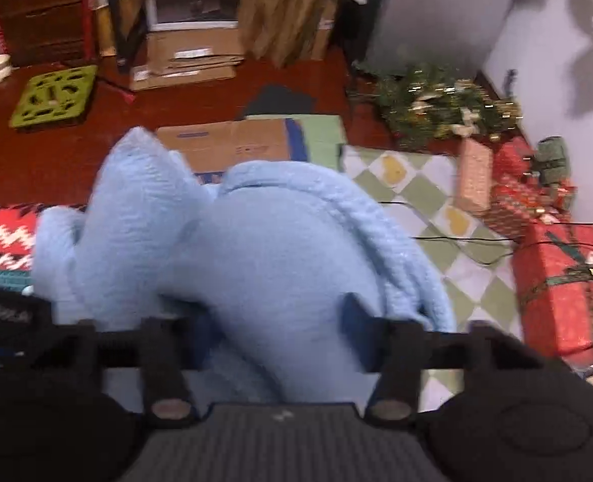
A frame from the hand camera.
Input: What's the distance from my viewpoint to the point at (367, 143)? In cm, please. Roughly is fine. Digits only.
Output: 122
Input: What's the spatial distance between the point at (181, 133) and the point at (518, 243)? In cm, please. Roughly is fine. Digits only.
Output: 115
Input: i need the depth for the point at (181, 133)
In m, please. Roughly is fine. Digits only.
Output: 1.14
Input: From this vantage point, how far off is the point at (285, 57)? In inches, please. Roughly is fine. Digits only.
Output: 53
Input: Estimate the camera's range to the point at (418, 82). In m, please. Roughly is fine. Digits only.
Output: 1.23
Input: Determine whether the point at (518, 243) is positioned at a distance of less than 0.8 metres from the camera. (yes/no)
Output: no
